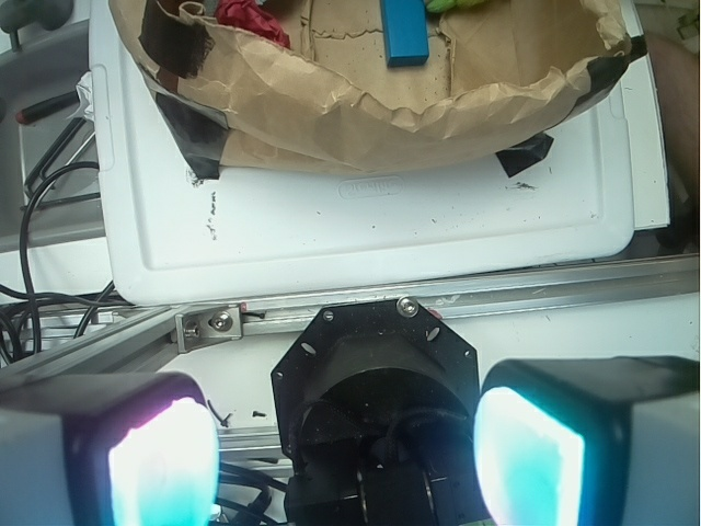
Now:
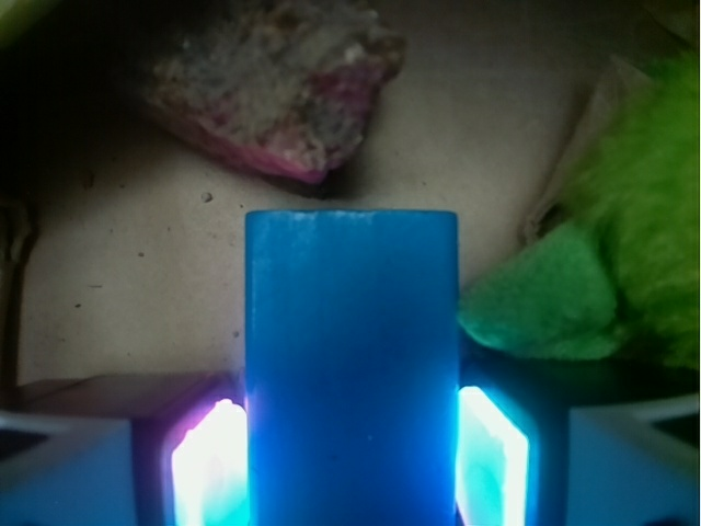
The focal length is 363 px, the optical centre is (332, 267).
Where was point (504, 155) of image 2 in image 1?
out of view
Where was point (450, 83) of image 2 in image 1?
out of view
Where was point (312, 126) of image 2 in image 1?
out of view
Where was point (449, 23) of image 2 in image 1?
out of view
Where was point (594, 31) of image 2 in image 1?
out of view
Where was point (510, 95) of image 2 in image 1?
out of view
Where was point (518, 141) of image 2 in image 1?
out of view
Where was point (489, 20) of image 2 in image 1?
out of view
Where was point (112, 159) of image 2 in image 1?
out of view
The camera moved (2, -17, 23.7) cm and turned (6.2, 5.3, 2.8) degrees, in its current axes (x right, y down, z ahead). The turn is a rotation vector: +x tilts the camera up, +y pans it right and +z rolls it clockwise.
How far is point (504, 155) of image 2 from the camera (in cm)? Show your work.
In image 1: out of view, so can't triangulate
Depth by eye ≈ 6.7 cm
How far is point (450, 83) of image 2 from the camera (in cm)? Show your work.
In image 1: out of view, so can't triangulate
Depth by eye ≈ 6.5 cm
